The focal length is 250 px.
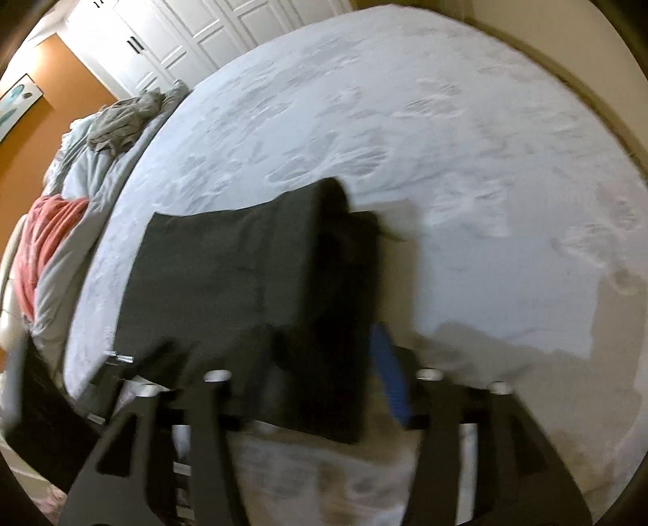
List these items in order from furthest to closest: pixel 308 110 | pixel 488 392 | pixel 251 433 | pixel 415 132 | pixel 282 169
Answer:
pixel 308 110, pixel 282 169, pixel 415 132, pixel 251 433, pixel 488 392

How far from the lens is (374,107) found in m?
0.278

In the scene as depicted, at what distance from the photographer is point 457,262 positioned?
0.527 ft

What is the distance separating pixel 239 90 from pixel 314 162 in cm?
54.2

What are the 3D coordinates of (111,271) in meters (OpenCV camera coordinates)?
(-0.484, 0.017, 0.416)

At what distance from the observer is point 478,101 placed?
0.721 ft

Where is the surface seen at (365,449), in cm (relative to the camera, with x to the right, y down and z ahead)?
(2.7, 12.1, 12.8)

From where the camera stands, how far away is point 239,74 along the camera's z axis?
716 millimetres

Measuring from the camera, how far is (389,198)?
8.14 inches

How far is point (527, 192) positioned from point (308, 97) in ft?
1.201

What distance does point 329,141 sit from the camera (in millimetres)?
275

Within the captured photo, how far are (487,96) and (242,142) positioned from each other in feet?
1.256

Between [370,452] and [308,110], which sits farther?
[308,110]

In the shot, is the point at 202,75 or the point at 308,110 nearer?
the point at 308,110

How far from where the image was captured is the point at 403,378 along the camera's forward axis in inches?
2.93

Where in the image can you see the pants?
(227, 283)

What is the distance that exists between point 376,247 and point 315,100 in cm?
30.6

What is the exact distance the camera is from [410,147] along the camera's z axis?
0.224 m
